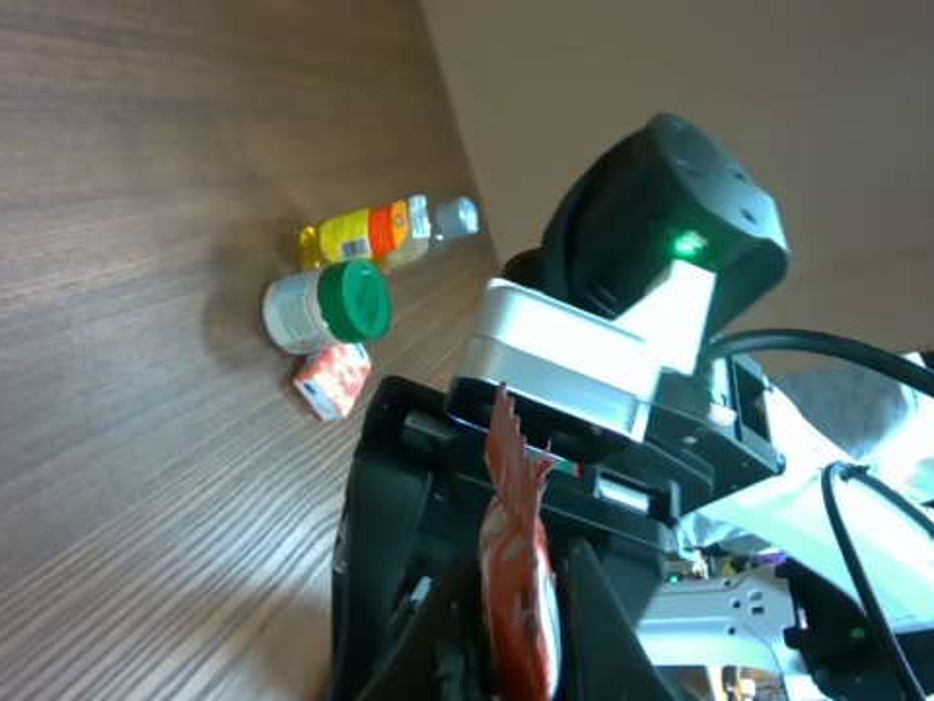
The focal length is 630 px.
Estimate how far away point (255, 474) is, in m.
0.473
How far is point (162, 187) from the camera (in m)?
0.438
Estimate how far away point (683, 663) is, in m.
0.438
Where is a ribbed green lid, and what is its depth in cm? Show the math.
Location: (355, 300)
Endpoints: (347, 263), (362, 342)
Size in the image = sqrt((362 - 347)^2 + (342 - 263)^2) = 80 px
Physical size ≈ 6.2 cm
Distance = focal length * physical size / size in the image = 630 * 6.2 / 80 = 48.8 cm
